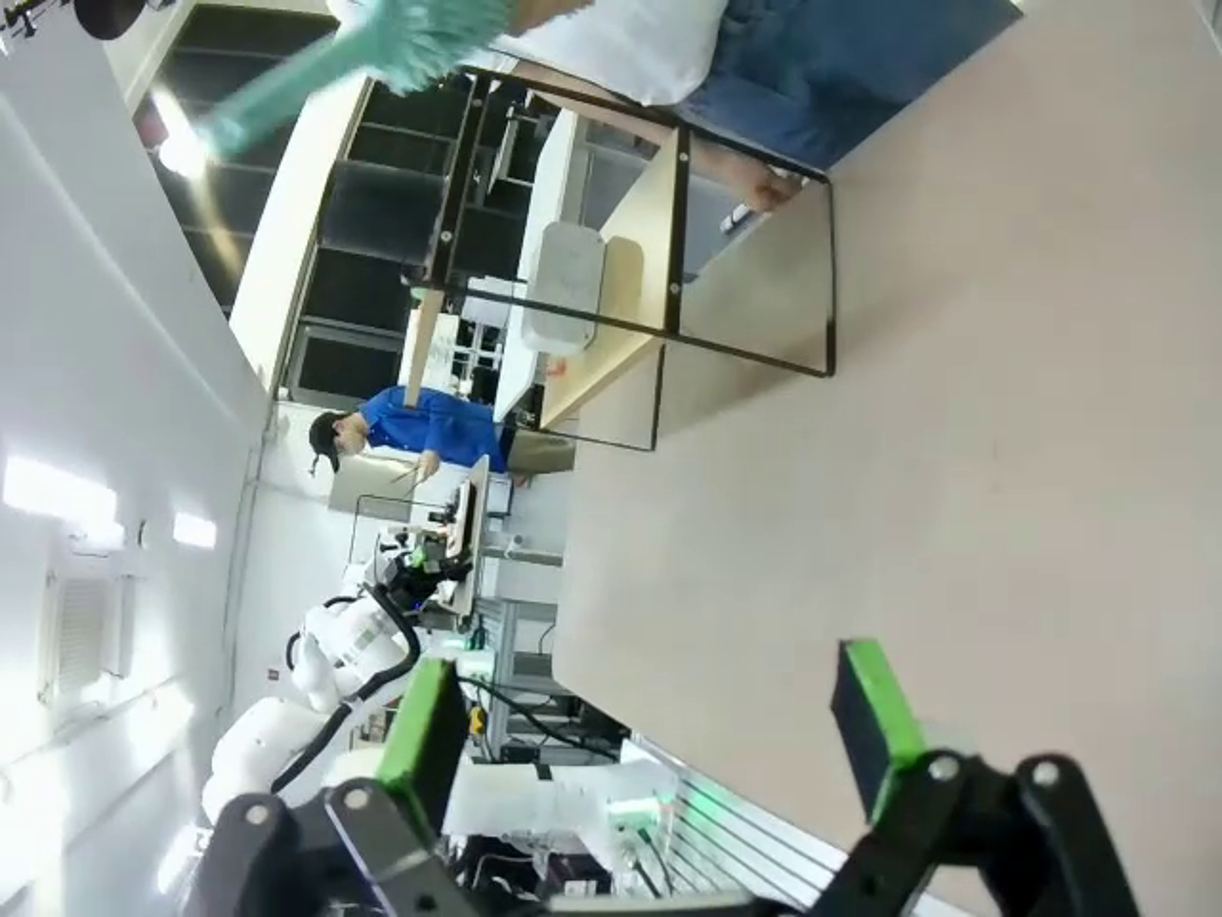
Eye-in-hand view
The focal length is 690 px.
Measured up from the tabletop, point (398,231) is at 377 mm.
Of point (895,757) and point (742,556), point (895,757) is higher.
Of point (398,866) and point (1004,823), point (1004,823) is lower.
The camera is 339 mm above the tabletop.
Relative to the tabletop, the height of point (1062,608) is 0 mm.
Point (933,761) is 249 mm above the tabletop.
